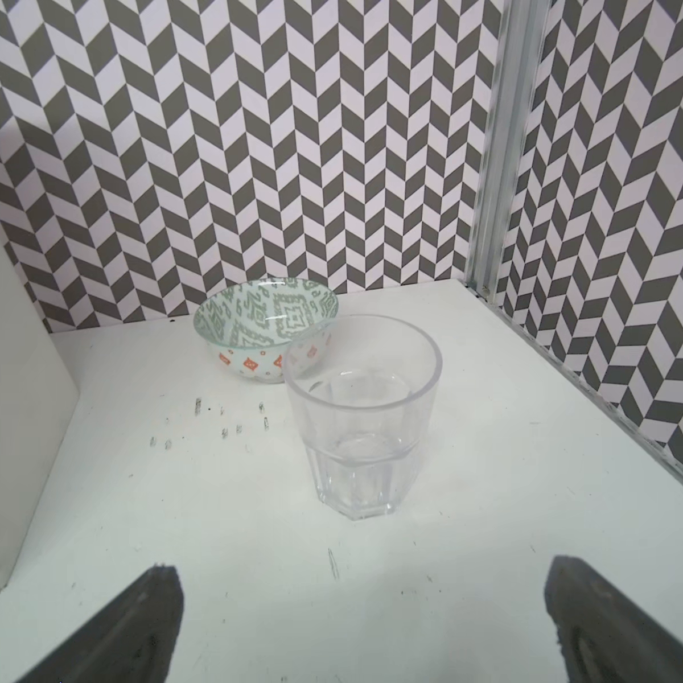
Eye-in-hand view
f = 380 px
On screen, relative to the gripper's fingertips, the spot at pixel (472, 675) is lower.
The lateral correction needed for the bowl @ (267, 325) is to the left.
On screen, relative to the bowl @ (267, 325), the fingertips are lower.
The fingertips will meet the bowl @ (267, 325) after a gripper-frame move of 6.7 cm to the left, 6.6 cm down and 30.2 cm forward.
